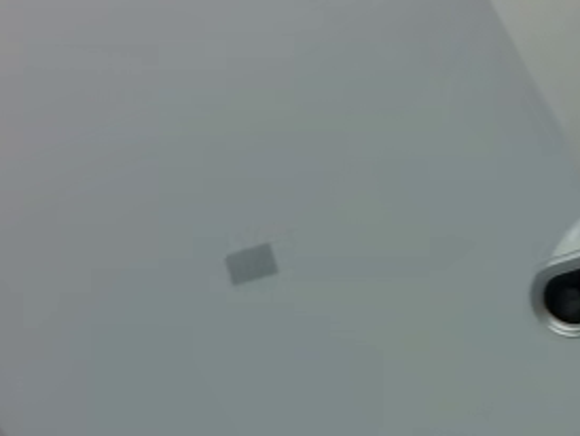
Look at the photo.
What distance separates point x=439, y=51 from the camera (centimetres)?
Approximately 77.9 cm
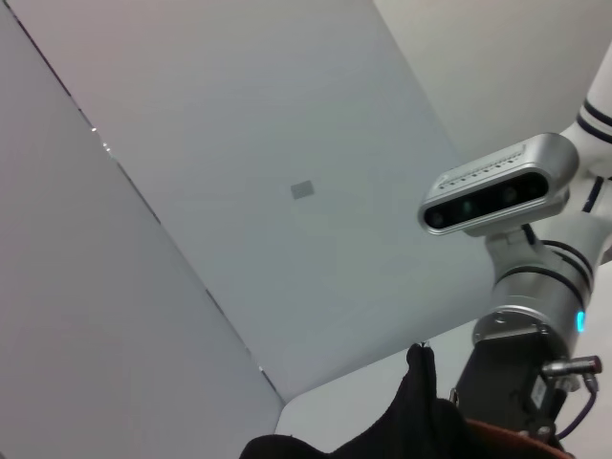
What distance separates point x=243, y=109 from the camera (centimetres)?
Approximately 77.8 cm
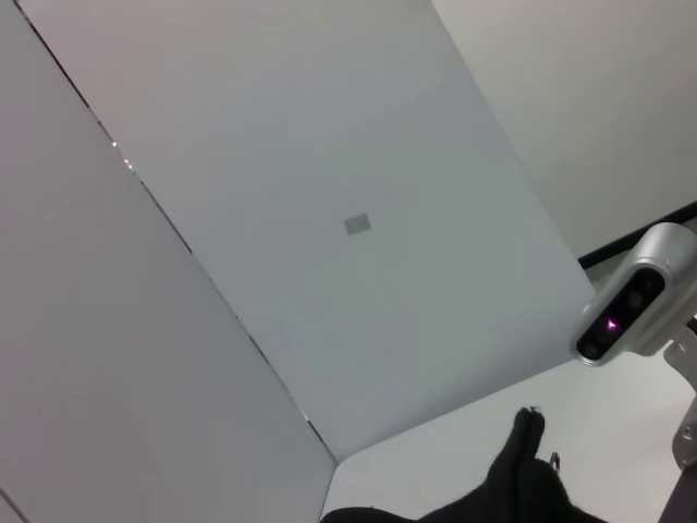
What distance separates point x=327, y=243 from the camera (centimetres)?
Approximately 82.7 cm
